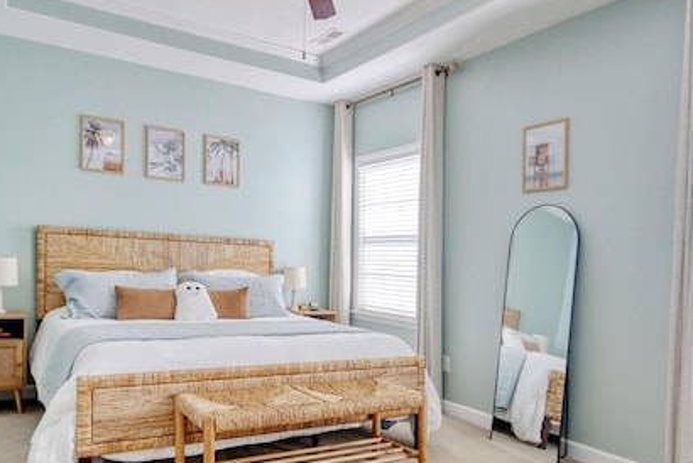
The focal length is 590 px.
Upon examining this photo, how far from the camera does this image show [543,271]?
375cm

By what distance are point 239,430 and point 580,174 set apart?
8.21 feet

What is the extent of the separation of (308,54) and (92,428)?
3592 millimetres

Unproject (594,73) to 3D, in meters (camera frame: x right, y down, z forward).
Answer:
(1.47, -0.93, 3.58)

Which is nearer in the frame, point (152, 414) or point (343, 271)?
point (152, 414)

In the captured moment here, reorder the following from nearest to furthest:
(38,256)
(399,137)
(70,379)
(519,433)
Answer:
1. (70,379)
2. (519,433)
3. (38,256)
4. (399,137)

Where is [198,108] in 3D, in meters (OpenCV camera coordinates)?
(-1.30, -1.06, 5.15)

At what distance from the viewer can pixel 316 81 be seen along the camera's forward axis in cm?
523

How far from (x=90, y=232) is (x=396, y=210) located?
8.31 feet

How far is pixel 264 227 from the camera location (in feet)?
17.9

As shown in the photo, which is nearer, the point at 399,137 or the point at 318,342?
the point at 318,342

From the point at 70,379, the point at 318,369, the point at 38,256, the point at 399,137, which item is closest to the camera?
the point at 70,379

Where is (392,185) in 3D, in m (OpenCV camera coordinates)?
(0.41, -0.41, 5.26)

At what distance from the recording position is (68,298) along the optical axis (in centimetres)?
406

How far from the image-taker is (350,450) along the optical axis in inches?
118

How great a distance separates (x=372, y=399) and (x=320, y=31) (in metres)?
2.99

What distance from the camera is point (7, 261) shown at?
4011mm

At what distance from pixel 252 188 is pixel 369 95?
137 centimetres

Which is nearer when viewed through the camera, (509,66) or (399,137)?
(509,66)

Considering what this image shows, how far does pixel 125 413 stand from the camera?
2.60 m

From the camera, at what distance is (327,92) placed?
5.48 m

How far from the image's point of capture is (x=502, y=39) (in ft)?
13.5

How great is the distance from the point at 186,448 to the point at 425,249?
244 centimetres
